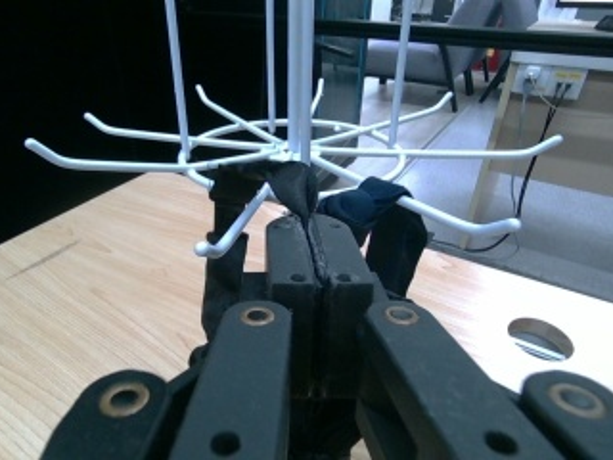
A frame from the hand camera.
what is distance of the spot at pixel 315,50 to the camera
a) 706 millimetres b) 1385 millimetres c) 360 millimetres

b)

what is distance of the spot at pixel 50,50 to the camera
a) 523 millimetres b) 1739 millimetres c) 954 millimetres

c)

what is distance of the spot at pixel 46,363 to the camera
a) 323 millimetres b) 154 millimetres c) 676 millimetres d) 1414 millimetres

a)

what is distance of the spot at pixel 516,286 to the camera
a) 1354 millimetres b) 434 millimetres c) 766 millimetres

b)

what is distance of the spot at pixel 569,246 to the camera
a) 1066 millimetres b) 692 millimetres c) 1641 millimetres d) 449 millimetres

c)

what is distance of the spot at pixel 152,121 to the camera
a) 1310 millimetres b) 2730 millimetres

a)

